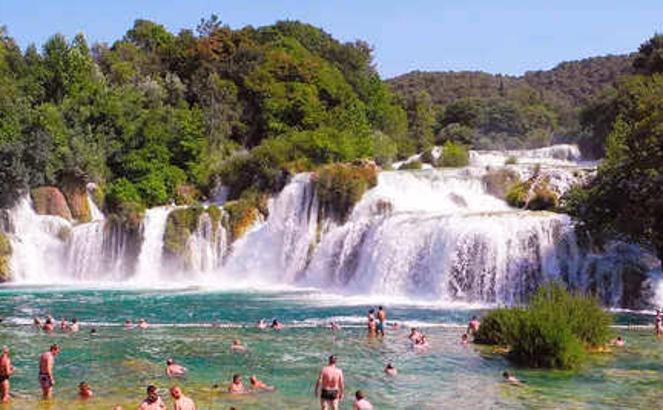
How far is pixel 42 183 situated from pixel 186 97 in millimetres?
20744

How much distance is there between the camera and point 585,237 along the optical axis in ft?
95.8

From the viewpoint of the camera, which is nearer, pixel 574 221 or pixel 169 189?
pixel 574 221

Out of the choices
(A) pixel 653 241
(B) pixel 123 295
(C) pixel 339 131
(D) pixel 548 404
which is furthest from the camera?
(C) pixel 339 131

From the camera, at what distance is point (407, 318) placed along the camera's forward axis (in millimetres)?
25806

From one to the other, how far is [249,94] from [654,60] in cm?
3393

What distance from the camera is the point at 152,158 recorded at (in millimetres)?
47448

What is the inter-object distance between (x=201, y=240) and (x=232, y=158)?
8610 millimetres

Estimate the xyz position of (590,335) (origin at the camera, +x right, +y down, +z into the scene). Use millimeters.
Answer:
(6668, 3364, 19194)

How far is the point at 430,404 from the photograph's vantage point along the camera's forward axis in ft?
46.1

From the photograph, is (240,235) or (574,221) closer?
(574,221)

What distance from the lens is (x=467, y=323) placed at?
954 inches

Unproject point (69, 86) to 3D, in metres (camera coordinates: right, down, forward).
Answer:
(-18.81, -8.49, 53.37)

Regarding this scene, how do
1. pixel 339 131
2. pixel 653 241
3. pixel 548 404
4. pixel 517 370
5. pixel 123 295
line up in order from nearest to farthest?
pixel 548 404, pixel 517 370, pixel 653 241, pixel 123 295, pixel 339 131

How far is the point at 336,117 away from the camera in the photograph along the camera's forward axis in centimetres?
5742

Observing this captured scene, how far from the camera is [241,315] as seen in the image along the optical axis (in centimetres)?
2700

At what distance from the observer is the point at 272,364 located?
18.1 m

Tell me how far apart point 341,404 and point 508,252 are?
1700cm

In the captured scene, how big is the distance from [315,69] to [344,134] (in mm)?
13050

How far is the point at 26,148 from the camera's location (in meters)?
40.8

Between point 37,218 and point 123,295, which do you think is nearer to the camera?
point 123,295

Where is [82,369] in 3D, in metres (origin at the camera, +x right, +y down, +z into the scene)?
(-5.97, 3.93, 17.72)

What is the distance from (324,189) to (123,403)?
26.2 meters
